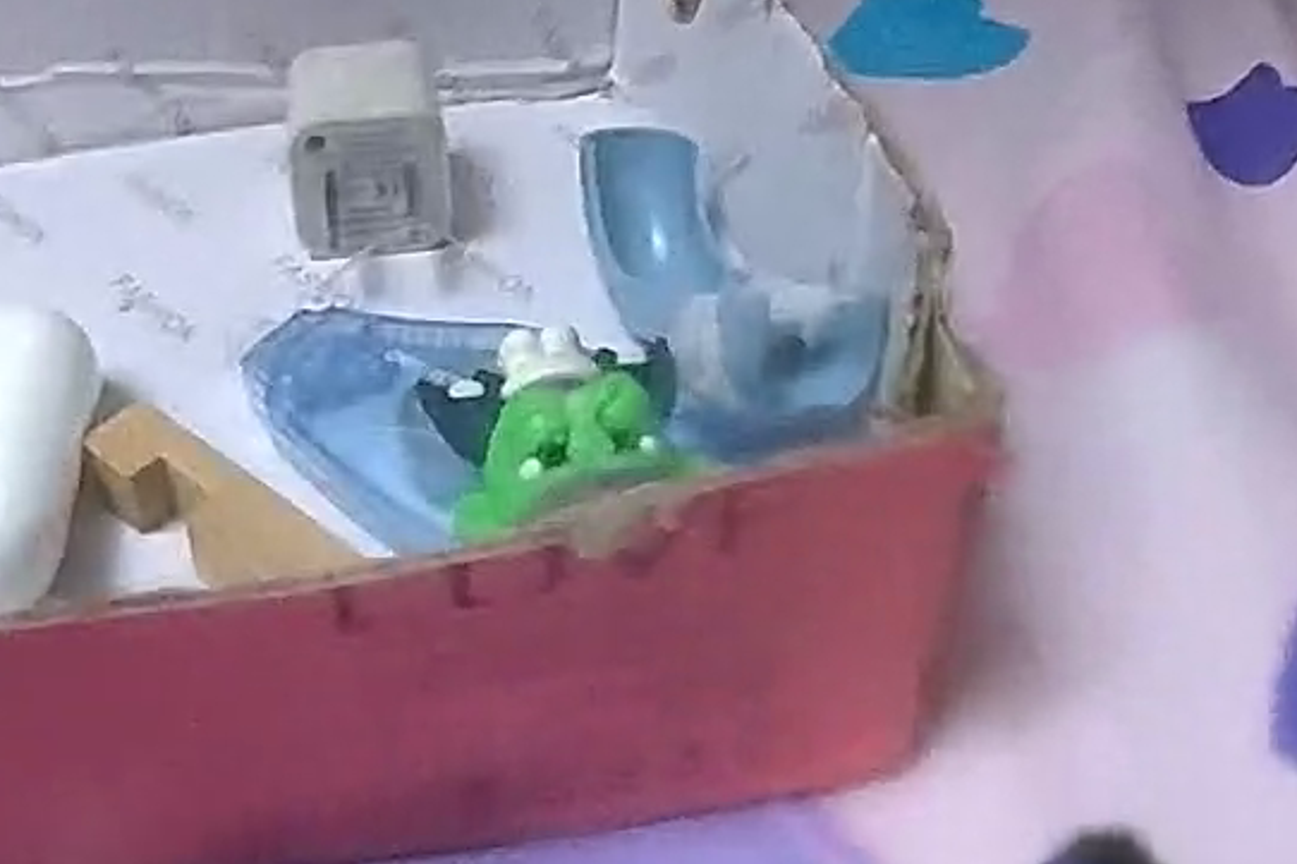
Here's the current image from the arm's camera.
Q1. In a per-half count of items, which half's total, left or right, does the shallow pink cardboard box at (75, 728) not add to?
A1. right

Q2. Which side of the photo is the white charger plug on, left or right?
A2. left

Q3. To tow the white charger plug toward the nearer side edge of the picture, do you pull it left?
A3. yes

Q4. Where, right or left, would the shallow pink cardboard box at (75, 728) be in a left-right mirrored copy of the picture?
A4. right

